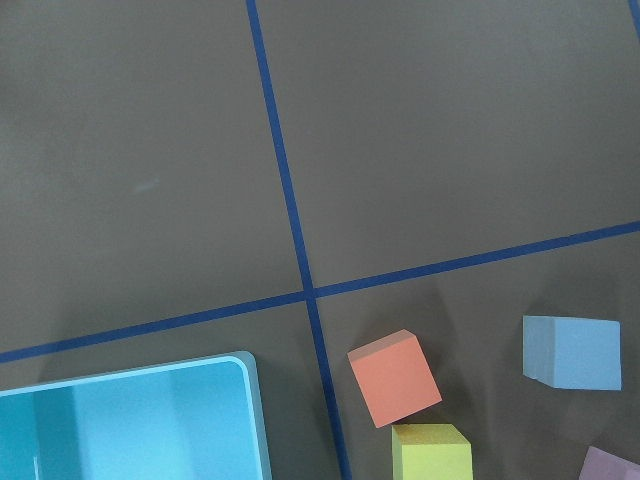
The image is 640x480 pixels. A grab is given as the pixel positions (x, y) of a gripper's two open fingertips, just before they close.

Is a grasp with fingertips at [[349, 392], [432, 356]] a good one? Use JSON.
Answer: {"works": true}

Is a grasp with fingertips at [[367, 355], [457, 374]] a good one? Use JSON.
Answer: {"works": false, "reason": "finger_hits_object"}

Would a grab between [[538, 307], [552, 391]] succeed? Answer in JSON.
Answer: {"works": true}

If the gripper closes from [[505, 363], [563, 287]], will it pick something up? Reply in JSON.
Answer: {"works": false, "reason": "slips"}

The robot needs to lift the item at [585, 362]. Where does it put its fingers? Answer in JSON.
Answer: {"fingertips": [[536, 386], [590, 307]]}

